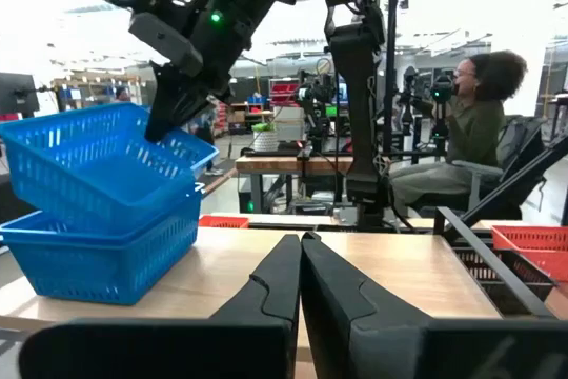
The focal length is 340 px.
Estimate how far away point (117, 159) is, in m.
0.36
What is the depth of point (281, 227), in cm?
76.7
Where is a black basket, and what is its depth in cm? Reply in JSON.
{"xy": [540, 283], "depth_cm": 44.3}
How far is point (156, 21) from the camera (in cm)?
28.7
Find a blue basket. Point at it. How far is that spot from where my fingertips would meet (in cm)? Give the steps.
Where the fingertips would meet: pixel (304, 252), depth ≈ 11.0 cm
Blue basket: pixel (73, 157), depth ≈ 31.6 cm
Forward = object depth - fingertip depth = 31.6 - 11.0 = 20.6 cm
Right of the fingertips ≈ -19.6 cm
Down from the fingertips ≈ -5.2 cm
Total distance = √(forward² + right² + down²) = √(20.6² + (-19.6)² + (-5.2)²) = 28.9 cm
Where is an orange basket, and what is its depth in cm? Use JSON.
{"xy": [566, 262], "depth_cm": 51.4}
